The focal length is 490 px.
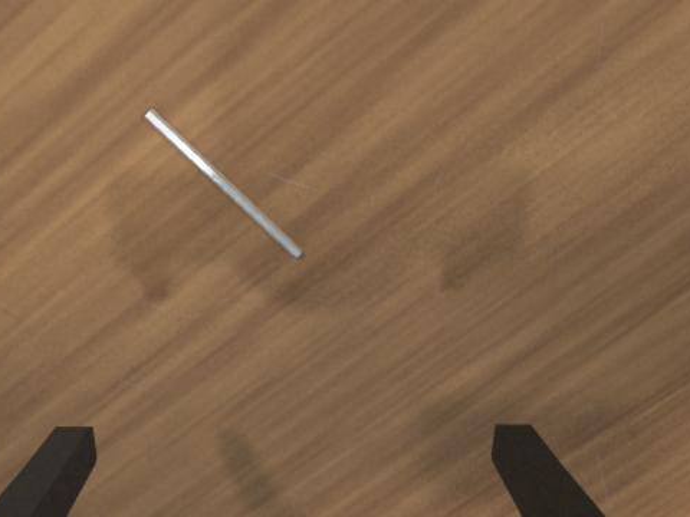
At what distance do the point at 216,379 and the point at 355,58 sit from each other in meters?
0.114

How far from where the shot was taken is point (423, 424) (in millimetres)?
185

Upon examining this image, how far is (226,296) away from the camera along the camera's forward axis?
0.160 m

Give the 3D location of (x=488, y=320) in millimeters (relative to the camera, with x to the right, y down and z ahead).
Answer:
(49, 22, 177)

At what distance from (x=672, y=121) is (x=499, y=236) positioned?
0.211 feet

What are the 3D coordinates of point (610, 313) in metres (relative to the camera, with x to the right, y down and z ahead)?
(0.094, 0.020, 0.184)

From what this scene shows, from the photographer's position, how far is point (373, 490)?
0.190m

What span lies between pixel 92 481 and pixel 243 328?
8.1cm

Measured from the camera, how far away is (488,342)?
0.179m

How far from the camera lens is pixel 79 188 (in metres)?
0.143

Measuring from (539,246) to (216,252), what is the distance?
4.24 inches

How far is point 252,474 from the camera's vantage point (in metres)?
0.180

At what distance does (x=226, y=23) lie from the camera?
137mm

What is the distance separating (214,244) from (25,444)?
0.322ft

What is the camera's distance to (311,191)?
15.4 cm

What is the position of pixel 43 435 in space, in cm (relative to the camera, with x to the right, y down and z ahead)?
(-10.4, 6.2, 16.3)

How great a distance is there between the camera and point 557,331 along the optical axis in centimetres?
18.2
